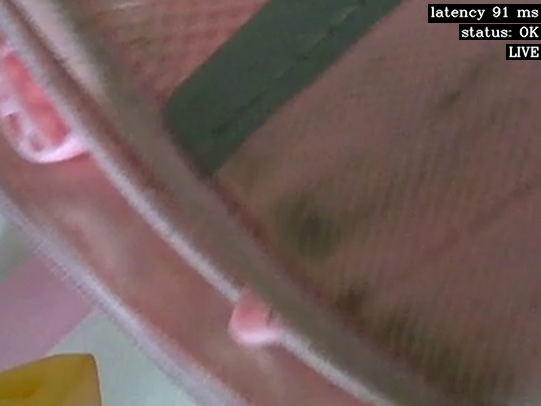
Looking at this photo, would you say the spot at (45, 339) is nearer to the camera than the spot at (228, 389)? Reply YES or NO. NO
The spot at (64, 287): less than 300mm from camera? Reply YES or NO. YES
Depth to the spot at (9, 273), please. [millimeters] The depth of the spot at (9, 273) is 203mm.
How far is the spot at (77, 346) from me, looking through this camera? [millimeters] The distance between the lens and the spot at (77, 346) is 202mm.
